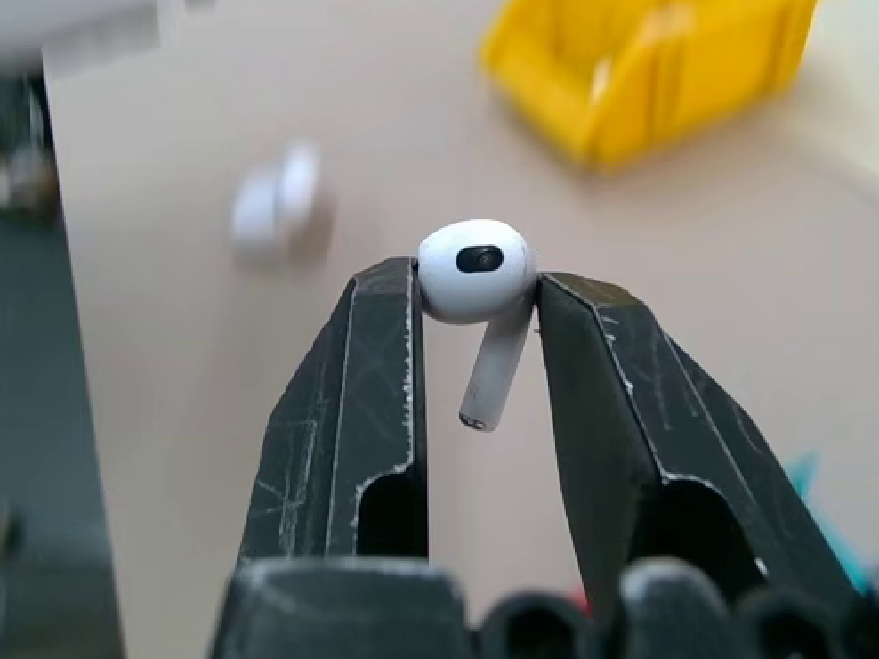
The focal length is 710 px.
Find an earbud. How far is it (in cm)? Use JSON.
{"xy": [474, 264], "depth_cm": 9.8}
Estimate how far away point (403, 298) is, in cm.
8.0
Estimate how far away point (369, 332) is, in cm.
7.3
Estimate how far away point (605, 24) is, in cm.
42.3
